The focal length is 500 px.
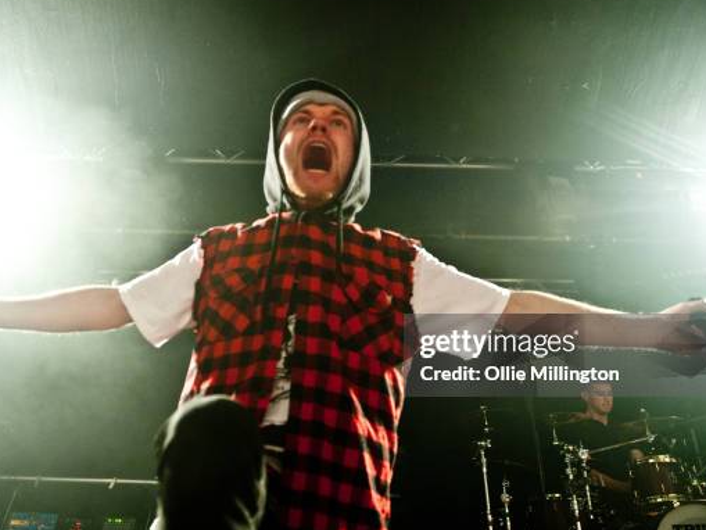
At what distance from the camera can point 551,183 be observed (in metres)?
4.41

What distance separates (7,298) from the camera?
4.69 ft

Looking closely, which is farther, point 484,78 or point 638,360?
point 638,360

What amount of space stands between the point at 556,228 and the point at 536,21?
6.20 ft

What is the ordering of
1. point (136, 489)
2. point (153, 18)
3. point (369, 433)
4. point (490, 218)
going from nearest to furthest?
point (369, 433)
point (153, 18)
point (136, 489)
point (490, 218)

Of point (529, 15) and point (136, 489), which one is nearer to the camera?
point (529, 15)

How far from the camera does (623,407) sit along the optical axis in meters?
6.12

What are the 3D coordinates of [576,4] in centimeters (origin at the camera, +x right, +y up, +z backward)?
(141, 165, -323)

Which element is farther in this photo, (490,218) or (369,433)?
(490,218)

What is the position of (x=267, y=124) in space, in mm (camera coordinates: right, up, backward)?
(-684, 1115, -3925)

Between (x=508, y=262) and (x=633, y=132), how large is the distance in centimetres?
157

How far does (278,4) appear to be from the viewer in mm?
3152

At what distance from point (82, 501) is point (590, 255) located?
16.1 feet

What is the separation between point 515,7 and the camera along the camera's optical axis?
3.23 meters

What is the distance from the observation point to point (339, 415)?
1185mm

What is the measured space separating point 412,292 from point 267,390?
0.57 m

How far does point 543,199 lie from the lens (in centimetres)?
447

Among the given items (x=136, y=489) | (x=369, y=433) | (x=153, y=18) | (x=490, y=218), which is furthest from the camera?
(x=490, y=218)

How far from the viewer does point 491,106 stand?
3835mm

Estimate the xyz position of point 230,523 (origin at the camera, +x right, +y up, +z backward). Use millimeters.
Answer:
(-182, -385, -738)

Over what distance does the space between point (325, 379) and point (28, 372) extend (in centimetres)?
465

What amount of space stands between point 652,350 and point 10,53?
13.4ft

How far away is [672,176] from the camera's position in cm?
447
